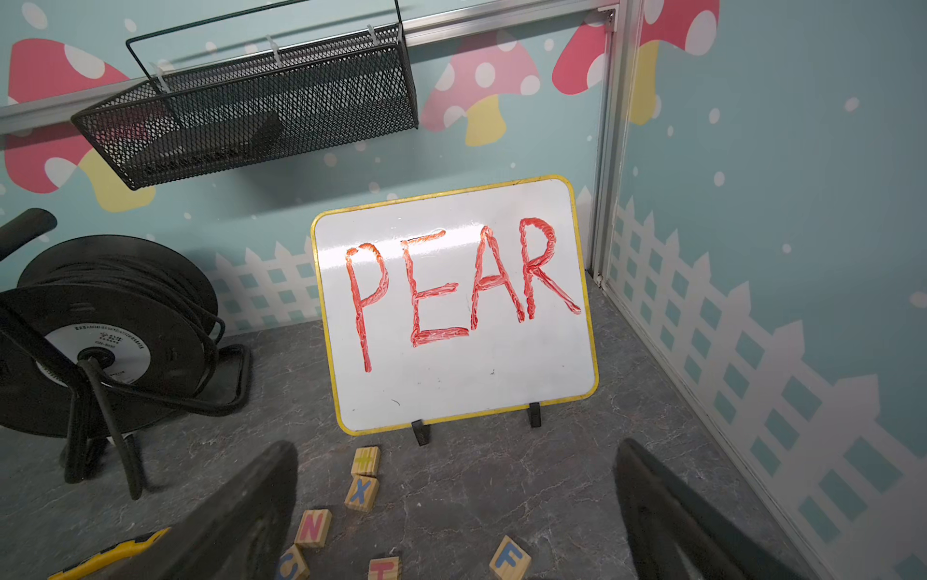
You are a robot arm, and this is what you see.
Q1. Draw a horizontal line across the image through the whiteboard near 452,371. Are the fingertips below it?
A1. Yes.

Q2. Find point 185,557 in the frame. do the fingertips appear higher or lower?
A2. The fingertips are higher in the frame.

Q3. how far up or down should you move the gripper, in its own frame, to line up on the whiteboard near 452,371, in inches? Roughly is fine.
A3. You'd move 8 in down.

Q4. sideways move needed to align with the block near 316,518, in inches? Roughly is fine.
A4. Roughly 6 in left for the block near 316,518.

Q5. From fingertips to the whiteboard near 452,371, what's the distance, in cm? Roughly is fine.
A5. Estimated at 35 cm.

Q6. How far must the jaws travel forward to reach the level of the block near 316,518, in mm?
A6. About 155 mm along the axis.

